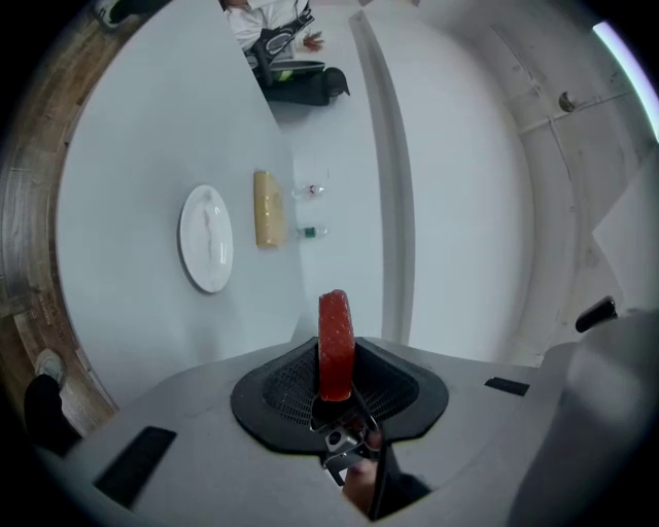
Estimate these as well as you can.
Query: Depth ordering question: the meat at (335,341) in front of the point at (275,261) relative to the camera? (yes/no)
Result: yes
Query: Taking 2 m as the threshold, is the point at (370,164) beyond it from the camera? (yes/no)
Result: no
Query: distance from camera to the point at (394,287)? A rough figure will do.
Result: 1.07 m
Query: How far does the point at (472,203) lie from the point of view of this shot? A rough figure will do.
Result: 0.84 m
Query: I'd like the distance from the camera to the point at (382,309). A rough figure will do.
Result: 1.09 m
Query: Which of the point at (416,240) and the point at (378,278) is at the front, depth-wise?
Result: the point at (416,240)
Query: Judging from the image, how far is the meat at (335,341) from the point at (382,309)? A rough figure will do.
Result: 1.11 m
